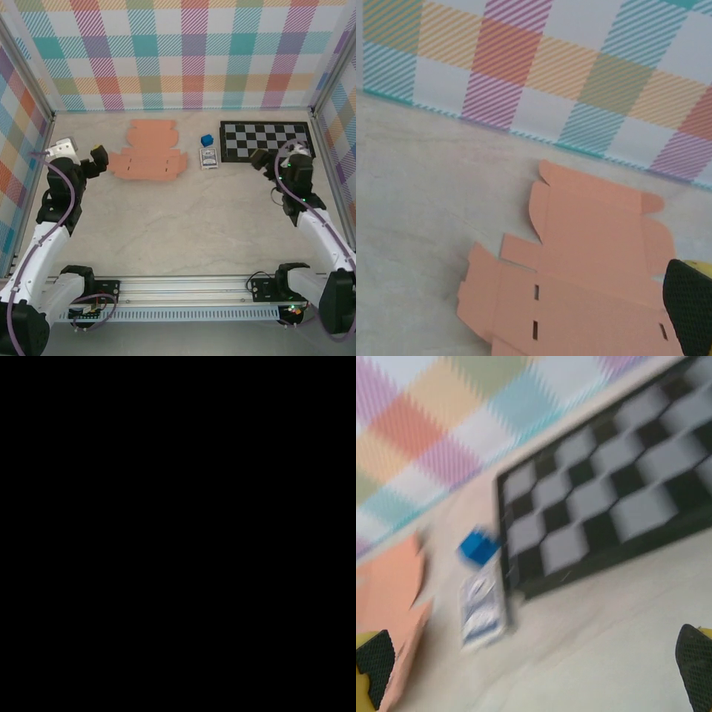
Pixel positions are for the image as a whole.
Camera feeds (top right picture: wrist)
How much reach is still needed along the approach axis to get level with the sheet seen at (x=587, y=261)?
~24.5 centimeters
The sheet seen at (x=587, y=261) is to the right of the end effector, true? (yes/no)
yes
